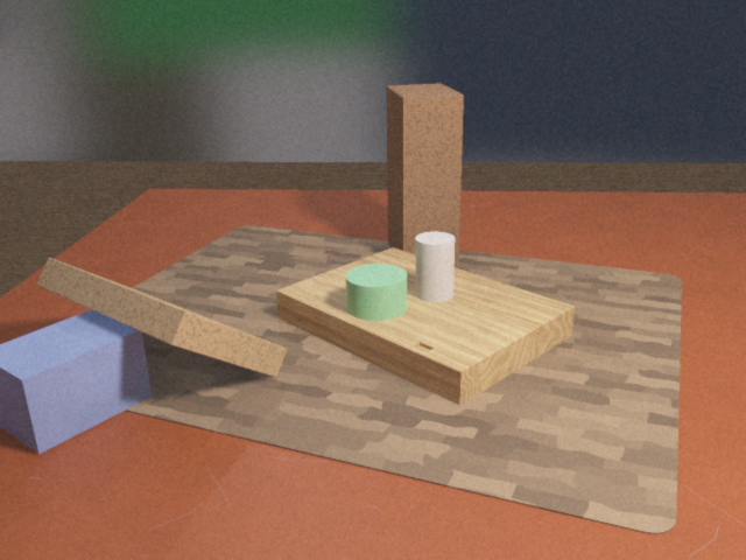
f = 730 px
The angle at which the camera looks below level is 23°.
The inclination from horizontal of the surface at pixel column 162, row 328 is 53°.
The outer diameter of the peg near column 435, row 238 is 0.034 m.
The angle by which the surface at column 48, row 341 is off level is 0°.
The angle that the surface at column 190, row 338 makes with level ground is 90°.
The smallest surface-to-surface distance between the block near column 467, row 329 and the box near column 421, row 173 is 0.013 m.
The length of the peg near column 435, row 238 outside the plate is 0.054 m.
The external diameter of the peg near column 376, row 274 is 0.052 m.
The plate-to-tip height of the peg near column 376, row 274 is 0.031 m.
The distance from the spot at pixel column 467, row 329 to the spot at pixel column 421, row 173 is 0.221 m.
